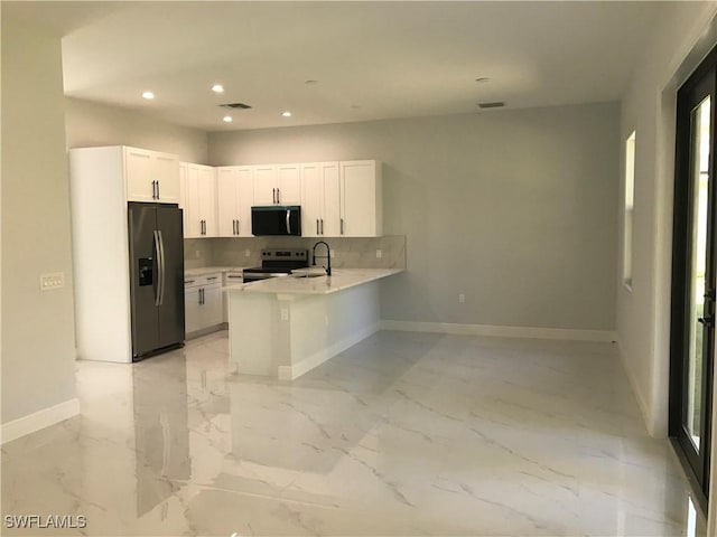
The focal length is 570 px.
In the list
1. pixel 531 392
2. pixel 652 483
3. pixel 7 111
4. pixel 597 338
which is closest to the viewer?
pixel 652 483

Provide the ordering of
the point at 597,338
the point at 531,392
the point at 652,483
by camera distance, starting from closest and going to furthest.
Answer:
the point at 652,483
the point at 531,392
the point at 597,338

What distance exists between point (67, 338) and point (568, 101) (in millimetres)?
5937

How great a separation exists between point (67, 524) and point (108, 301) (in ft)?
12.2

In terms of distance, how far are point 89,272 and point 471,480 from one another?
483cm

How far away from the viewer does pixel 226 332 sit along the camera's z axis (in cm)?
786

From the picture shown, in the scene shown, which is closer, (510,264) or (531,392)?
(531,392)

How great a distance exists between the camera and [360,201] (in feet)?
25.1

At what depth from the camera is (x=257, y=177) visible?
26.7ft

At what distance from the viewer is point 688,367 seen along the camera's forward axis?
367 cm

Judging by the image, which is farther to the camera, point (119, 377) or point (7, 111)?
point (119, 377)

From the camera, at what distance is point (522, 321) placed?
7.43 meters

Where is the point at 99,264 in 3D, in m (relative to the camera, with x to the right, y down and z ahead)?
(-2.82, -0.04, 6.18)

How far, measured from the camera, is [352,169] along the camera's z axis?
25.1 ft

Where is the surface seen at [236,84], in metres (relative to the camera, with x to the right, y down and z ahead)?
(-1.23, -1.87, 5.77)

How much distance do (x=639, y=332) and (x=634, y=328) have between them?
0.35 metres

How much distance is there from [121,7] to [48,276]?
79.4 inches

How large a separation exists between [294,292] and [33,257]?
212 cm

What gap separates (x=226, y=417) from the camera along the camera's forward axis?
14.3 feet

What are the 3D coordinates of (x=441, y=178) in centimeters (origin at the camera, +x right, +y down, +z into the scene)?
(113, -122, 766)

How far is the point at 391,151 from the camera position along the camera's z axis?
7.84 meters

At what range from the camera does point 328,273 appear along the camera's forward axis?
680 centimetres

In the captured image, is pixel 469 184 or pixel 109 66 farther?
pixel 469 184
